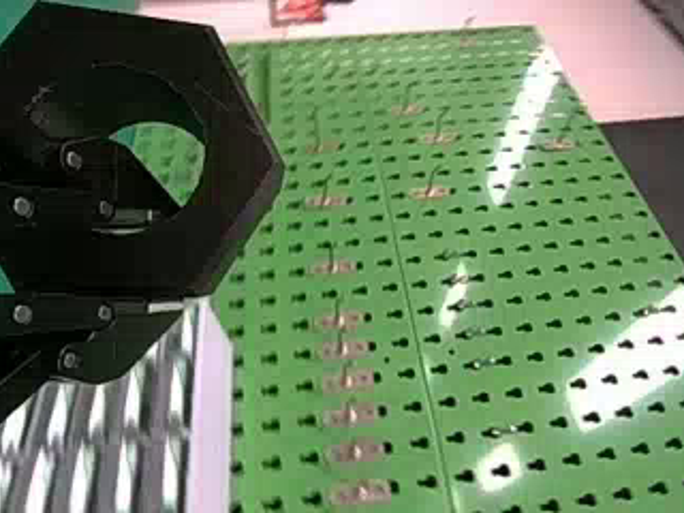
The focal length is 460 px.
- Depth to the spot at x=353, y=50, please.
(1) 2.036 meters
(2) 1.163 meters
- 2
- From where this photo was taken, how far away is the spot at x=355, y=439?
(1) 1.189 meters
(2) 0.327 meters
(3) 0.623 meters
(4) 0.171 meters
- 3
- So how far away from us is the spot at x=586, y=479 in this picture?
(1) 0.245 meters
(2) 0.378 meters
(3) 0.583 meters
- 3
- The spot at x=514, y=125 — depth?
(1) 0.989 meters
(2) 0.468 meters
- 1
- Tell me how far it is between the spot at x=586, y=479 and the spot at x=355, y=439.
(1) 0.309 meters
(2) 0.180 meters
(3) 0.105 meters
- 1
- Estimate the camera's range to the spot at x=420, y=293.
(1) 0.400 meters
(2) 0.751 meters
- 2
